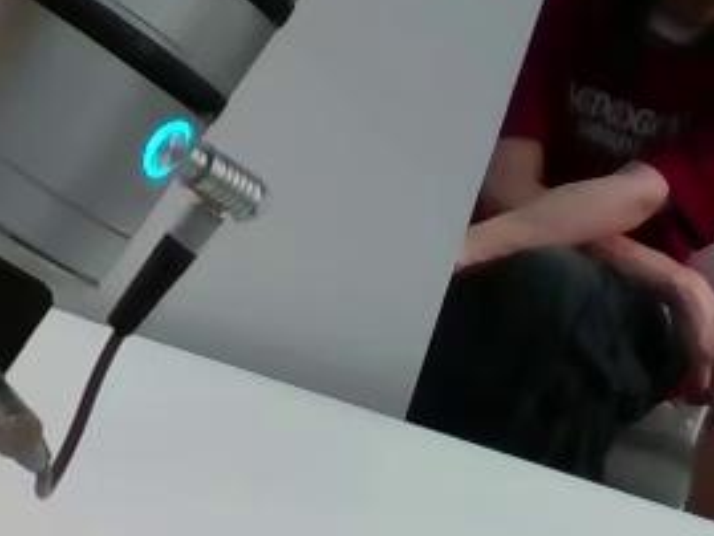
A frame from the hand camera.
- Estimate the distance from the camera to point [622, 147].
- 186.4 cm
- Estimate the distance from the camera to point [277, 317].
- 82.9 cm
- Estimate the distance from the camera to point [110, 112].
- 27.0 cm
